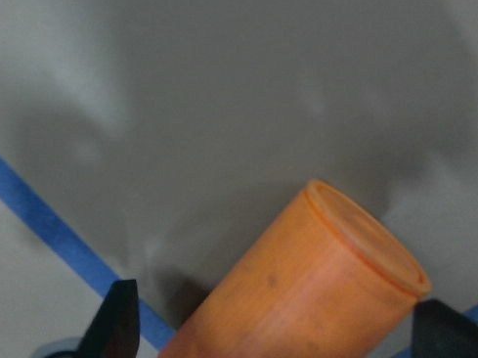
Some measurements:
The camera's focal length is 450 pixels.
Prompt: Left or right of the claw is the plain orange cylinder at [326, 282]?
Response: The answer is right.

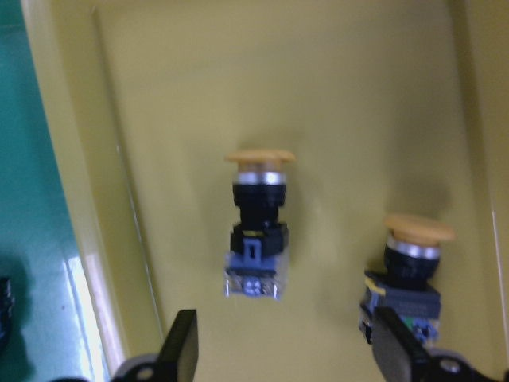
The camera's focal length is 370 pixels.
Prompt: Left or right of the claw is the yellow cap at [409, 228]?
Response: The answer is right.

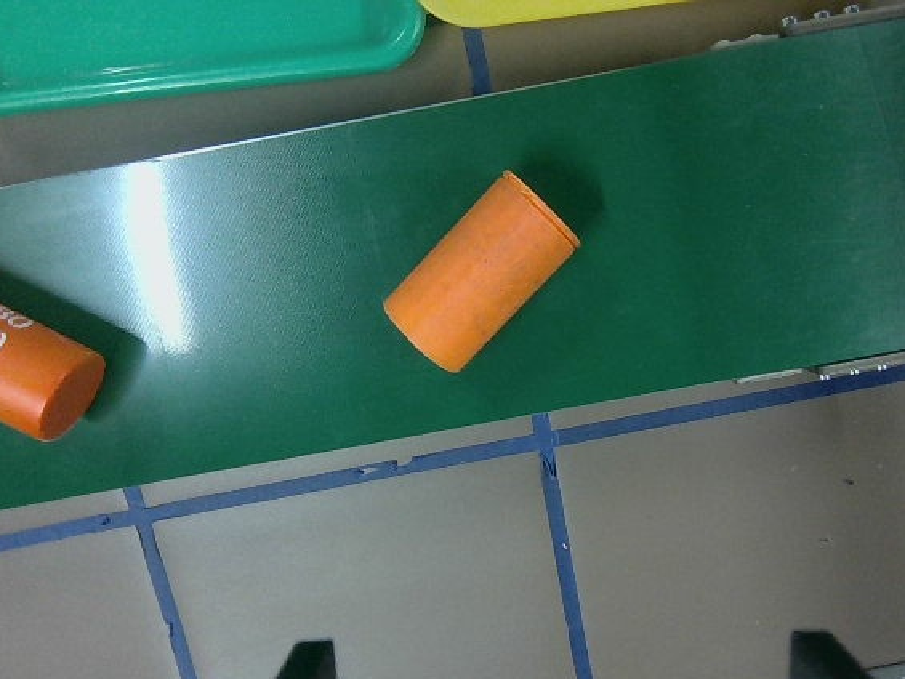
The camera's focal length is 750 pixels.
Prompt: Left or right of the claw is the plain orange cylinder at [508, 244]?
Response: The answer is left.

